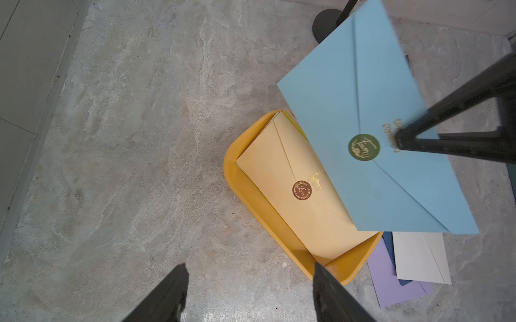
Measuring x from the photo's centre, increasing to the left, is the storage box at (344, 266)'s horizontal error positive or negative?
negative

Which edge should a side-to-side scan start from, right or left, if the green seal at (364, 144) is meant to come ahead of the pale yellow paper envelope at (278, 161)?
right

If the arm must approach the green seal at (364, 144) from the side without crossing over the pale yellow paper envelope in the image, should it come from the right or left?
right

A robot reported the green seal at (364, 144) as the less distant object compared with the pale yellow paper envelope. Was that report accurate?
yes

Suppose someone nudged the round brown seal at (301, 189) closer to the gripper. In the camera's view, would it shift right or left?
left

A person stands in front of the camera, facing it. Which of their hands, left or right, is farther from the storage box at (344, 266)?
right

